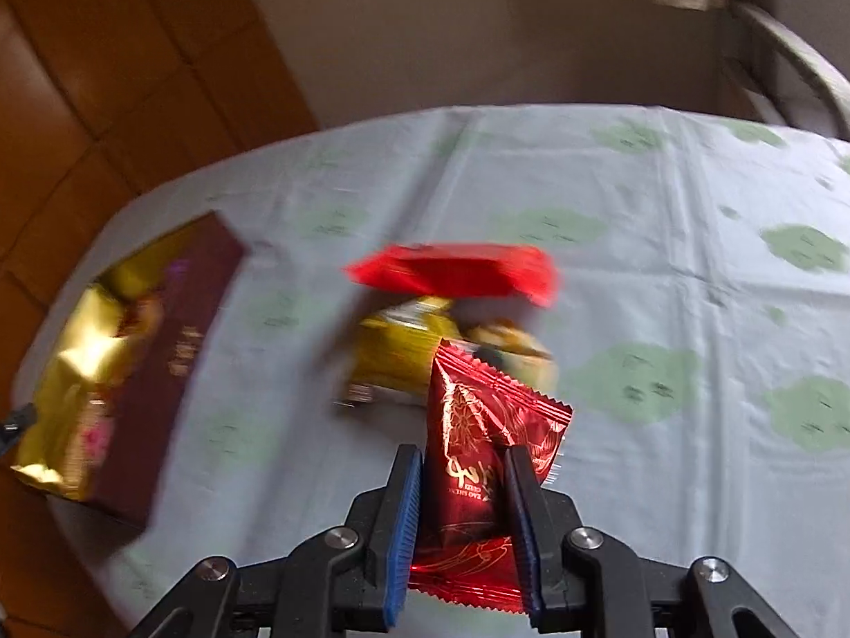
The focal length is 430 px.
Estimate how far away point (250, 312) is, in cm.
30.5
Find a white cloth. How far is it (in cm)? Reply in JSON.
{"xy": [783, 332], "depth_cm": 18.7}
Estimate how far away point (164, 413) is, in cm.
24.8
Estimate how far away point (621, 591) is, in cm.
6.0
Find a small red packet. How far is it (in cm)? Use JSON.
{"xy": [427, 270], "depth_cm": 22.9}
